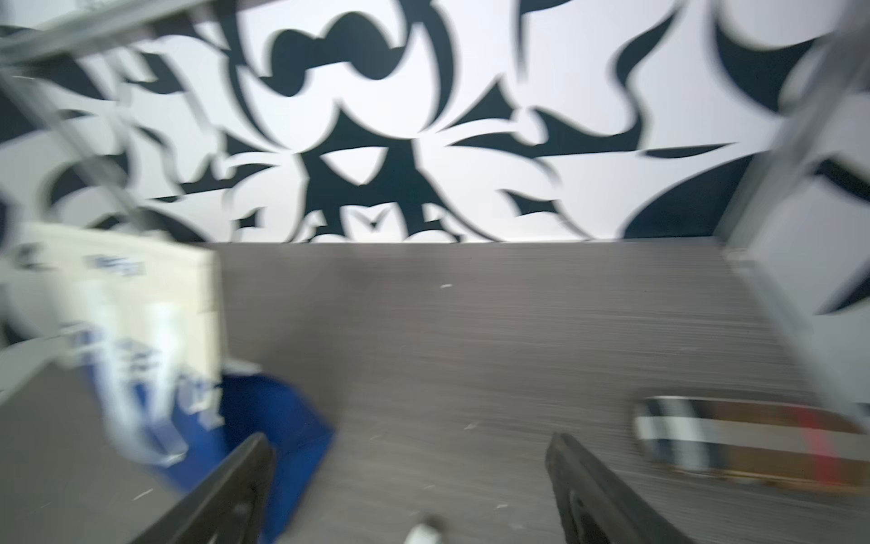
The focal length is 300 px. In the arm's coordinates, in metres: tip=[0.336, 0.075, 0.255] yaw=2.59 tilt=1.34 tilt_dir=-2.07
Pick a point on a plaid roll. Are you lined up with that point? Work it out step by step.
Plaid roll: pixel (784, 444)
Spot straight below the gripper: below the picture
Gap right in the picture: about 0.242 m
Gap up in the picture: about 0.066 m
Picture right, in the arm's axes = (cos(yaw), sin(yaw)) = (cos(2.59), sin(2.59)) = (-0.852, 0.524)
Picture up, in the arm's axes = (-sin(yaw), cos(yaw)) = (-0.524, -0.852)
Move = gap right * picture right + gap up * picture up = 0.242 * (-0.852, 0.524) + 0.066 * (-0.524, -0.852) = (-0.241, 0.071) m
New position = tip + move = (0.336, 0.075) + (-0.241, 0.071) = (0.095, 0.146) m
Distance to move = sqrt((-0.241)^2 + 0.071^2) = 0.251 m
Lined up (within 0.02 m)? 0.251 >= 0.02, so no
